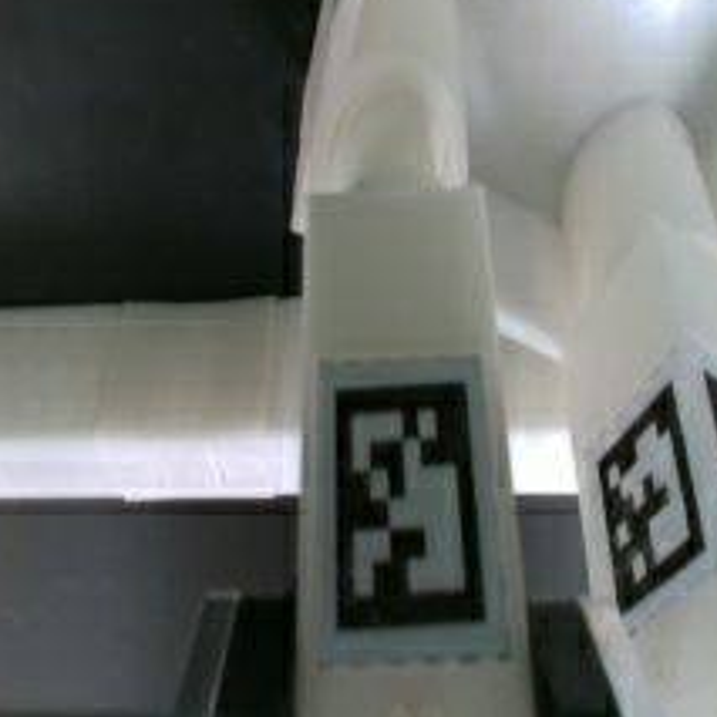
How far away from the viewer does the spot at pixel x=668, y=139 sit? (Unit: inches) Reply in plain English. About 4.9 inches.
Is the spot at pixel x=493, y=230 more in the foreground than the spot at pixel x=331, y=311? no
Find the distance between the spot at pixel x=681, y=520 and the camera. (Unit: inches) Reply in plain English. The camera is 3.8 inches from the spot at pixel x=681, y=520.
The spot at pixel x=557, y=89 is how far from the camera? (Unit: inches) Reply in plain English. Maybe 5.1 inches.
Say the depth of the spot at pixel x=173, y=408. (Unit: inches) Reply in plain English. I'd estimate 6.3 inches.
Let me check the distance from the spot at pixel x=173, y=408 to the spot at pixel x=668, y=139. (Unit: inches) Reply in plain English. About 5.4 inches, straight-line.
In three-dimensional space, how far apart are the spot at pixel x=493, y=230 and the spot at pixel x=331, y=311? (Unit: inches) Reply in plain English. Approximately 3.0 inches.
